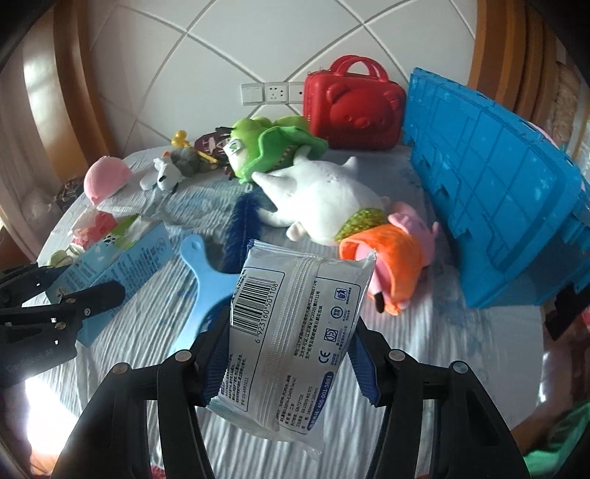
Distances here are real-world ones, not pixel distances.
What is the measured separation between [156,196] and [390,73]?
0.863 meters

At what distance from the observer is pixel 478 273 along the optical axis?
0.278 m

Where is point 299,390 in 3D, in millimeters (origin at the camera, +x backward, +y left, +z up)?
(-85, -4, -59)

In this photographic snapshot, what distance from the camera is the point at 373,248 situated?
0.280 meters

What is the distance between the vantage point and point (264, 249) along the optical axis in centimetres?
11.6

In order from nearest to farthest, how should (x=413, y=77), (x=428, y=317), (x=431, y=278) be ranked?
(x=428, y=317) < (x=431, y=278) < (x=413, y=77)

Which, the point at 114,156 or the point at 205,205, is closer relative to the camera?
the point at 205,205

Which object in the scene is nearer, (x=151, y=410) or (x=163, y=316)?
(x=151, y=410)

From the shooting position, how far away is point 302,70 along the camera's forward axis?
1.950 feet

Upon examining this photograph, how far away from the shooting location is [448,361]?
25.6 centimetres

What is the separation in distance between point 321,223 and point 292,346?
0.821 feet

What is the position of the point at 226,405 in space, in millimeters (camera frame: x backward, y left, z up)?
(-95, 33, -79)

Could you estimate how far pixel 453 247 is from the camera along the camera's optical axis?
370 mm

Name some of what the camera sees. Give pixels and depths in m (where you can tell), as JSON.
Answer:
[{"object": "blue plastic crate", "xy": [498, 206]}, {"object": "striped tablecloth", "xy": [424, 331], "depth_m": 0.291}, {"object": "red bear-faced case", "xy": [354, 107], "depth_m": 0.499}]

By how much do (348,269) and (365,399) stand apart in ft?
0.792

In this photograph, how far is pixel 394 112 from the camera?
51.6cm

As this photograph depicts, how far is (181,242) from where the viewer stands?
1.328 feet

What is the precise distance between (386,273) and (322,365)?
217 mm
